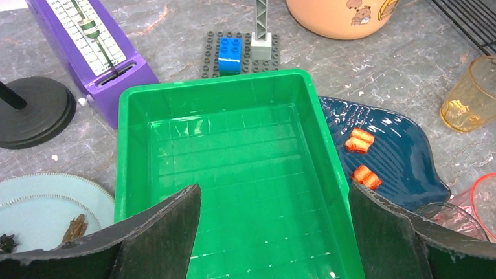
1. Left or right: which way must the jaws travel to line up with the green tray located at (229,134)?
left
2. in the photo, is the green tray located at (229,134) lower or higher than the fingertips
higher
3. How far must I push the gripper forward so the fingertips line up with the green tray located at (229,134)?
about 19.8 centimetres
